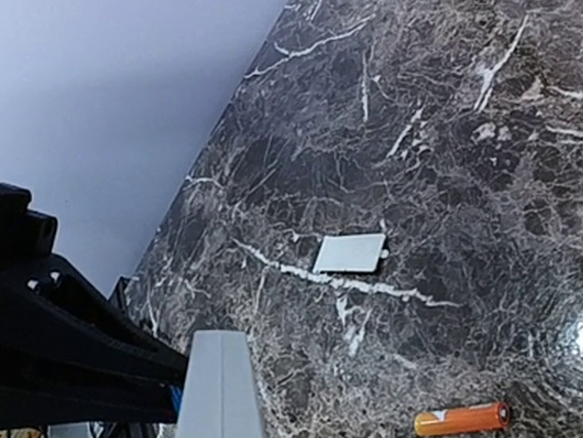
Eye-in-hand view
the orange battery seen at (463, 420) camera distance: 192 mm.
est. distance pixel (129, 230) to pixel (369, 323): 542 mm.
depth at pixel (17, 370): 151 mm.
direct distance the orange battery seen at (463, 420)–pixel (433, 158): 157 mm.
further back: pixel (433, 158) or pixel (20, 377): Pixel (433, 158).
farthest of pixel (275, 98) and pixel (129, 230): Pixel (129, 230).
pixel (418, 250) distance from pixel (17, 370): 206 mm.
